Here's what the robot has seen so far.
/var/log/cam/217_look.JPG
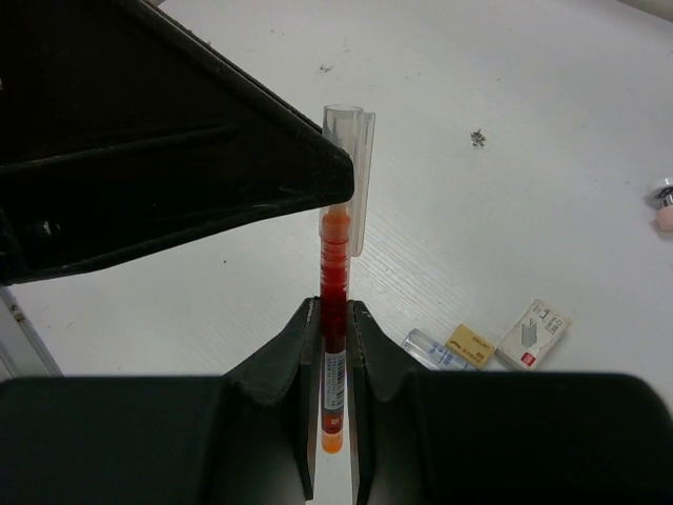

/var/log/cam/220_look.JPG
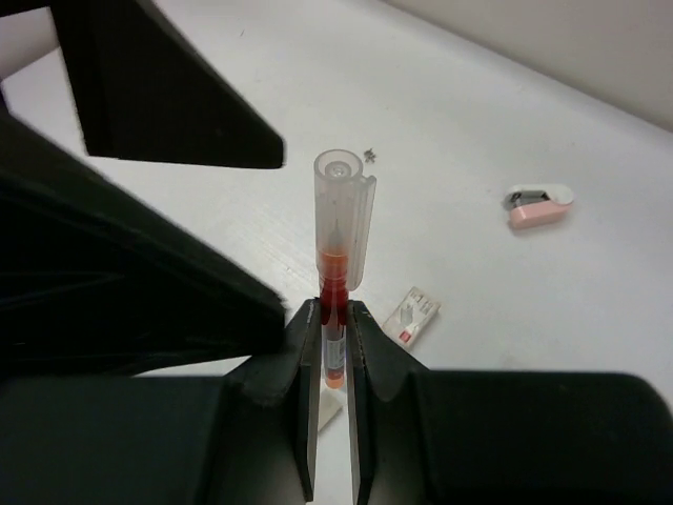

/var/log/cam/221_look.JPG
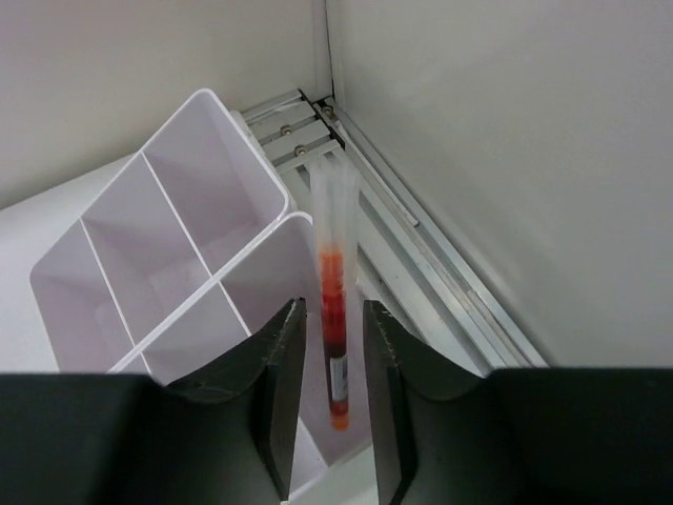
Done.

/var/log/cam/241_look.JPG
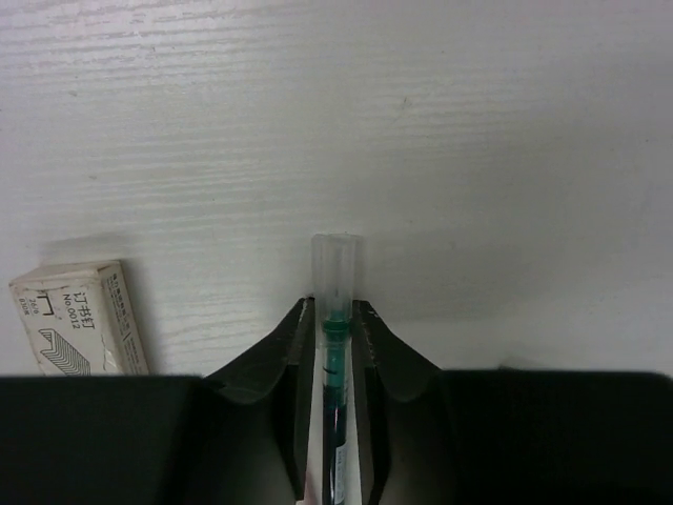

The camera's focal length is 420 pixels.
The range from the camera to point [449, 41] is 124 mm.
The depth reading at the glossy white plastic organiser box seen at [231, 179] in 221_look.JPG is 281 mm.
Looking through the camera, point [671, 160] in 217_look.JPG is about 382 mm away.
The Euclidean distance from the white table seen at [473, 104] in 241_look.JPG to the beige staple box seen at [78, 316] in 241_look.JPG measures 144 mm.
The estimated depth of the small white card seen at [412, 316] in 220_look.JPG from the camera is 374 mm.
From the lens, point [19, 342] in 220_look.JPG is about 71 mm away.
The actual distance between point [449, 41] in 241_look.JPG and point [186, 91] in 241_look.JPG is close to 82 mm.
